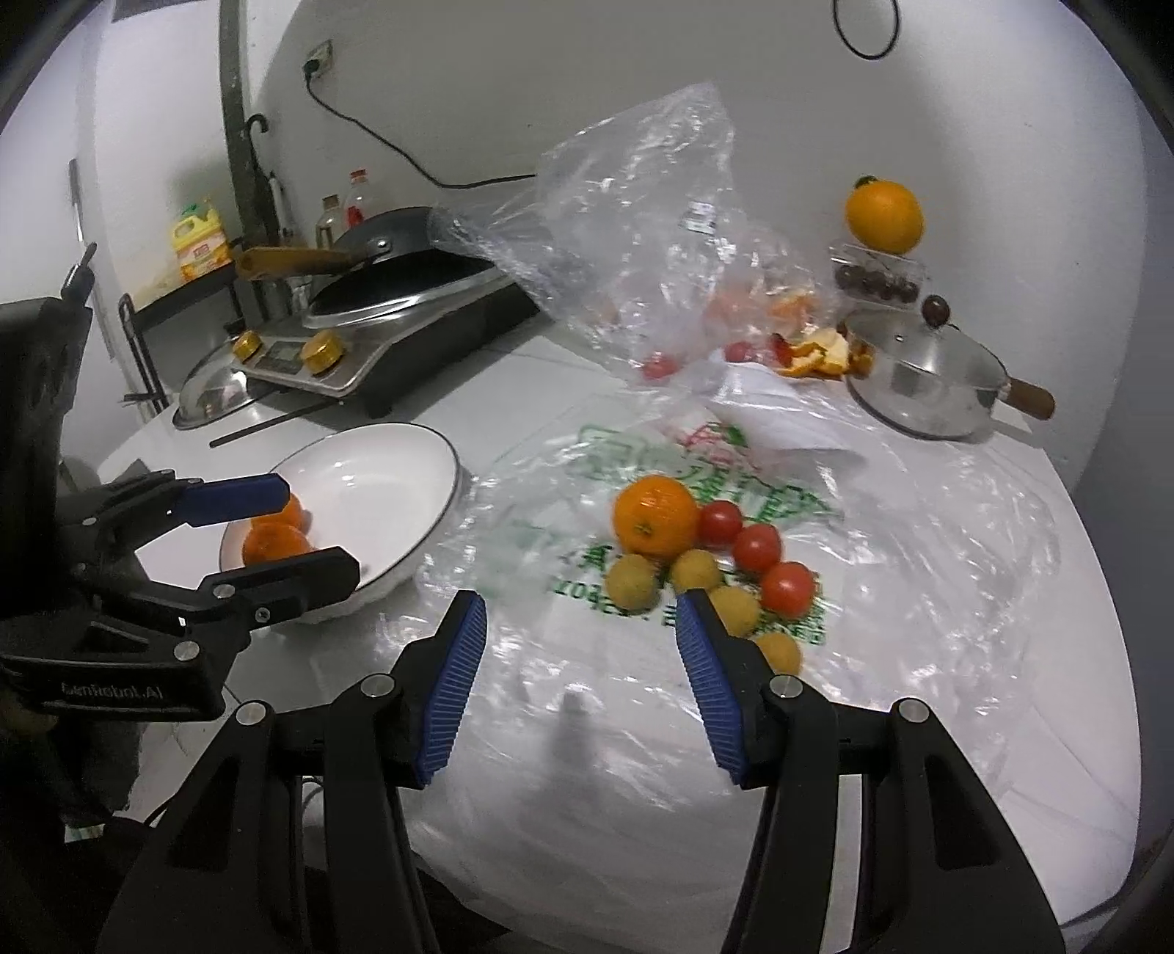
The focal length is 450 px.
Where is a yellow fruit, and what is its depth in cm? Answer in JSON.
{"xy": [695, 571], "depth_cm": 20.5}
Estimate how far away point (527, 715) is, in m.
0.17
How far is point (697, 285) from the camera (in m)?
0.35
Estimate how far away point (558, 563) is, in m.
0.24
